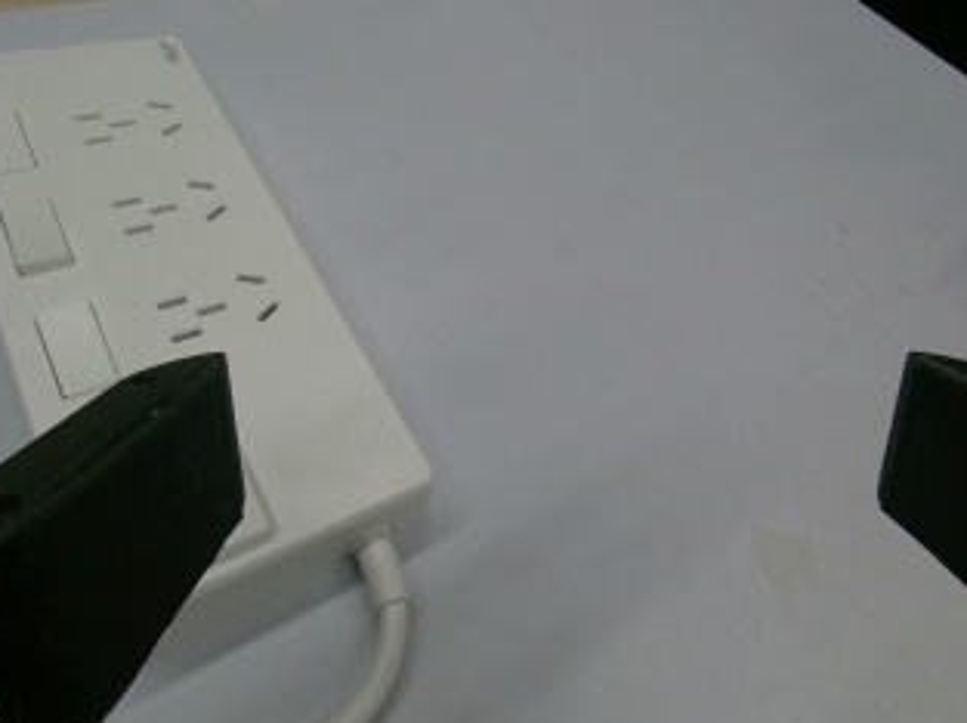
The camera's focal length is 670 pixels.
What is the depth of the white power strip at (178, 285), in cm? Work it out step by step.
Real size ≈ 8.7 cm
Edge pixels: (15, 381), (285, 223)
Apparent size = √((285 − 15)² + (381 − 223)²) = 313 px
Depth = focal length × real size ÷ apparent size = 670 × 8.7 ÷ 313 = 18.6 cm
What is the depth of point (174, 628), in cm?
15.9
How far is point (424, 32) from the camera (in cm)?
34.4
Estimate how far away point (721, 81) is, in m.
0.384
